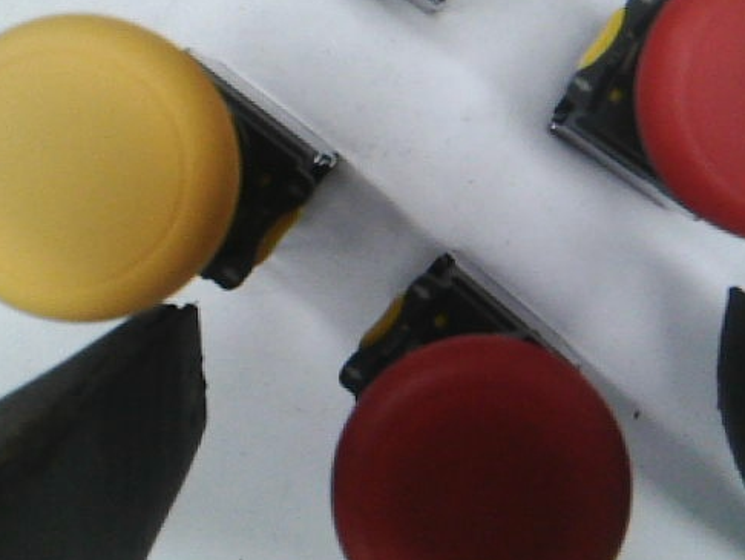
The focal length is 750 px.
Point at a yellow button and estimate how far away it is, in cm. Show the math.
Position in the image: (103, 146)
Edges: (105, 17), (105, 318)
Size in pixels = 318 - 17 = 301 px
Actual size ~ 3.7 cm
Depth = focal length * actual size / size in pixels = 750 * 3.7 / 301 = 9.2 cm
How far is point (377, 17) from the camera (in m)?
0.166
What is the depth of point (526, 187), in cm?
16.7
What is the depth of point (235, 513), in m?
0.168
